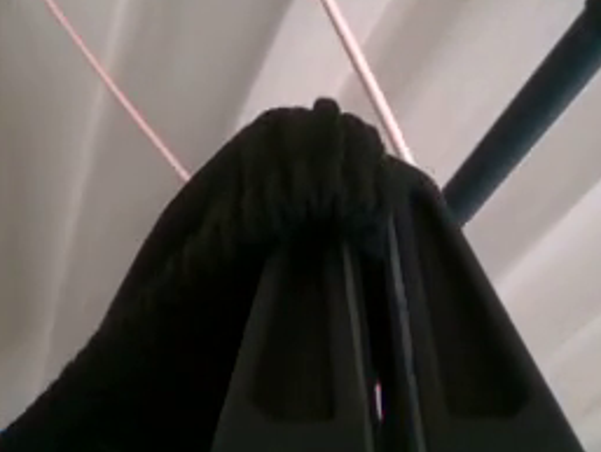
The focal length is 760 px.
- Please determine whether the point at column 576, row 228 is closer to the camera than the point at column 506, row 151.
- Nope.
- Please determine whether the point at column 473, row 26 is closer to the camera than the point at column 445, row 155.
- Yep.
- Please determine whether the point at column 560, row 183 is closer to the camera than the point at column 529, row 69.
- Nope.
